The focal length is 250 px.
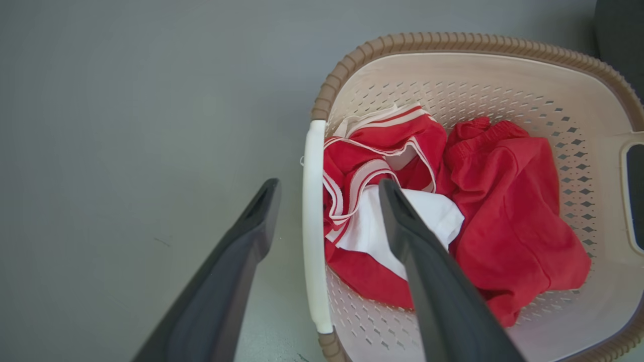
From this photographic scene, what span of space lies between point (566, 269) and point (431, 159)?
12.6cm

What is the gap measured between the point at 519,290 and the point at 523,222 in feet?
0.174

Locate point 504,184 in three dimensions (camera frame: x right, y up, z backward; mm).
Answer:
(145, -9, -191)

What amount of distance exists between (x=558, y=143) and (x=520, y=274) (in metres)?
0.123

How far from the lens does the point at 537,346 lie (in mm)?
164

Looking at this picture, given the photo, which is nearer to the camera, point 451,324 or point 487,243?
point 451,324

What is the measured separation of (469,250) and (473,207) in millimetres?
35

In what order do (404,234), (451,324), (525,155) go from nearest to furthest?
(451,324) → (404,234) → (525,155)

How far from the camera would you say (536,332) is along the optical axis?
17.6cm

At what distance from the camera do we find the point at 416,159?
8.96 inches

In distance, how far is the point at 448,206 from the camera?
206 millimetres

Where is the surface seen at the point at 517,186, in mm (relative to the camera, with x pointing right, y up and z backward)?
(159, -11, -194)

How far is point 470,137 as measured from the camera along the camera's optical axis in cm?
22.4

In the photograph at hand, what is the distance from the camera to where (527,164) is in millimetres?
193

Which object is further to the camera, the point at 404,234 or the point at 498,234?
the point at 498,234

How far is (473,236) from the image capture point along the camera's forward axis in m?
0.197

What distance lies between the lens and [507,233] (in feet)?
0.634

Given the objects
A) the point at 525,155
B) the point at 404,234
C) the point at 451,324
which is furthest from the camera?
the point at 525,155

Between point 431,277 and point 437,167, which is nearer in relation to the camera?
point 431,277

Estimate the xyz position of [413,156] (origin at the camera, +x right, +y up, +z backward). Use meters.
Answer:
(0.085, 0.015, -0.227)

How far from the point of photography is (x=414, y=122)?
20.6 centimetres

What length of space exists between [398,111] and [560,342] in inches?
8.15

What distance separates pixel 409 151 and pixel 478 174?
59mm
